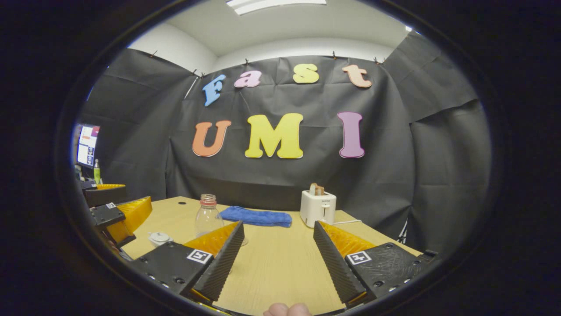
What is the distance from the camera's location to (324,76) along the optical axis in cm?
90.4

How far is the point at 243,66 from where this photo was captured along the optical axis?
1.09 m

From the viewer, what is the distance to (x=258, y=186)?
809 mm

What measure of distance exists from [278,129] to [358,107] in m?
0.56

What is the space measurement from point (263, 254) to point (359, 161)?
2.329 ft

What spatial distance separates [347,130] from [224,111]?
0.90 m

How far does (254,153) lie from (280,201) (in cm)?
36.7

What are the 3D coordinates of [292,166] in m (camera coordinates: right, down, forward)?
(0.065, 0.035, 0.797)

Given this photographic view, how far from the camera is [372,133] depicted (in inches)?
28.13

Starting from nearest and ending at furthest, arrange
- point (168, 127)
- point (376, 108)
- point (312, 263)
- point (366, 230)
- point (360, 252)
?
point (360, 252) < point (312, 263) < point (366, 230) < point (376, 108) < point (168, 127)

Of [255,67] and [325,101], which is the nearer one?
[325,101]

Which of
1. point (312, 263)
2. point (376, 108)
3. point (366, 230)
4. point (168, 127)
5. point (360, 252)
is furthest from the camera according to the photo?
point (168, 127)

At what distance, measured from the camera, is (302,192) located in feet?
2.36

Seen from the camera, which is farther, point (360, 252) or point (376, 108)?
point (376, 108)

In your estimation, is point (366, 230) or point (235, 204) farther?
point (235, 204)

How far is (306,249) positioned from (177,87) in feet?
5.98

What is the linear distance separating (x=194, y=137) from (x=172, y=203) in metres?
0.61

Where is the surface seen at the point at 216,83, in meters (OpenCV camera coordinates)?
(-0.659, -0.891, 1.091)

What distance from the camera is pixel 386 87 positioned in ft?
2.32

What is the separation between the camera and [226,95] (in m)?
1.01

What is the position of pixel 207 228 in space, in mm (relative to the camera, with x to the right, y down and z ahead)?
(-135, 139, 202)

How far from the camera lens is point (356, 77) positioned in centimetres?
82.0

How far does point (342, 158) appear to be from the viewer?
0.74m
